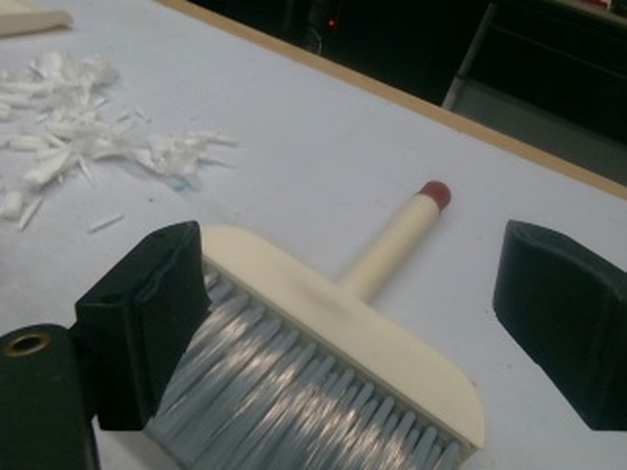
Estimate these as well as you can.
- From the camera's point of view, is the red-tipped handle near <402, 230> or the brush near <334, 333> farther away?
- The red-tipped handle, it's more distant.
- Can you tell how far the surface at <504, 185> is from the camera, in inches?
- The surface at <504, 185> sits about 14.6 inches away.
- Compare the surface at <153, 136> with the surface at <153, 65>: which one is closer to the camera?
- The closer one is the surface at <153, 136>.
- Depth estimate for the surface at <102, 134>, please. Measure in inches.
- Roughly 11.5 inches.
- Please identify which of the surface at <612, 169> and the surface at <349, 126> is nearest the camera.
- Pretty sure it's the surface at <349, 126>.
